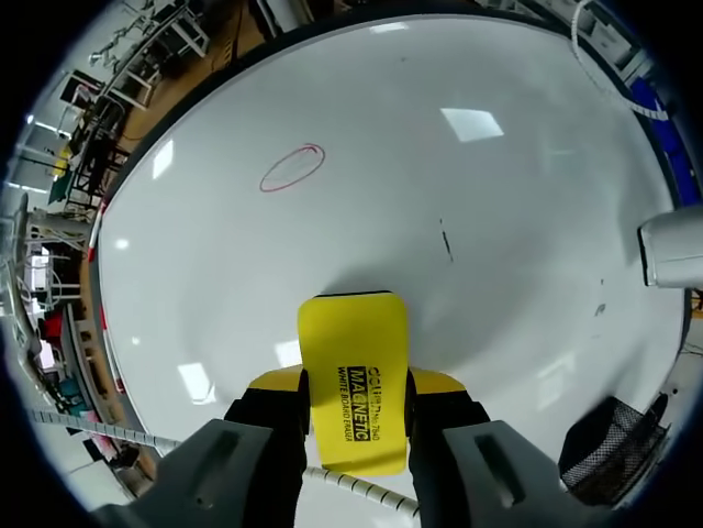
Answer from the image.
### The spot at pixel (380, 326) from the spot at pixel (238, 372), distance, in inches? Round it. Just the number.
5

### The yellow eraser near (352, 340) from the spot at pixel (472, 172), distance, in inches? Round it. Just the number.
5

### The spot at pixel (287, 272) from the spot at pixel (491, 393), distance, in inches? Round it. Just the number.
6

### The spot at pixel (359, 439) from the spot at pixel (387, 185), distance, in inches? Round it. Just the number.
5

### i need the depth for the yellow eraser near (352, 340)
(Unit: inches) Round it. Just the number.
4

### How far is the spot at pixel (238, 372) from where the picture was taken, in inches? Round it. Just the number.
6

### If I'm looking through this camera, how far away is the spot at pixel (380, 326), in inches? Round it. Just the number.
4

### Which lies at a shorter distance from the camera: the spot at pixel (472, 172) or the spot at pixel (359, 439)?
spot at pixel (359, 439)

